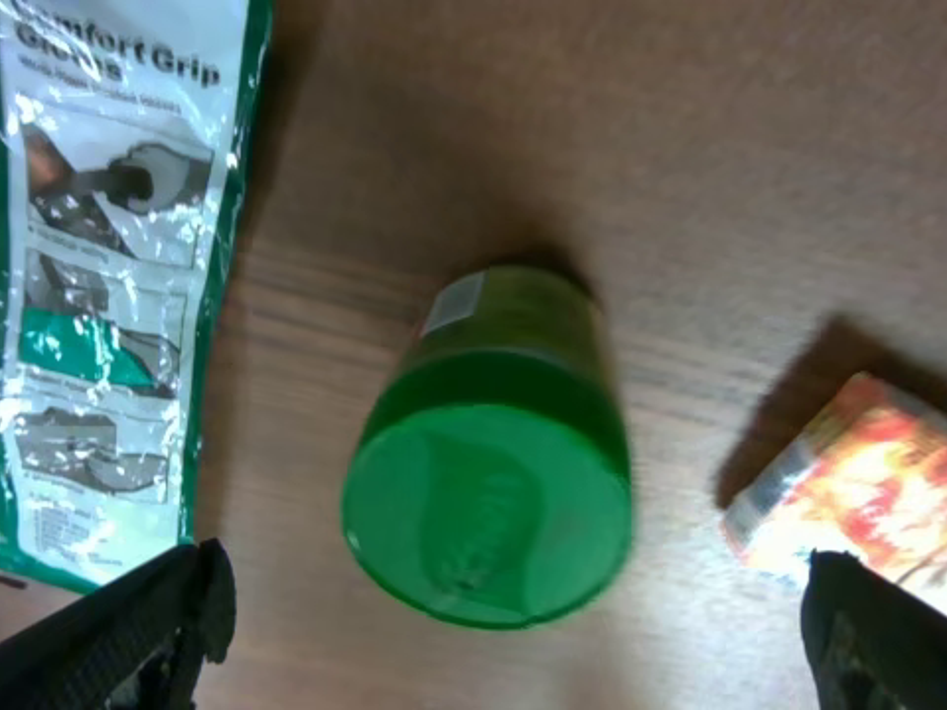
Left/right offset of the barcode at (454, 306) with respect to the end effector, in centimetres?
left by 1.2

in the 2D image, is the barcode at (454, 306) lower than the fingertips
no

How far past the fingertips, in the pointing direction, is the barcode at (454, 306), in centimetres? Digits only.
8.9

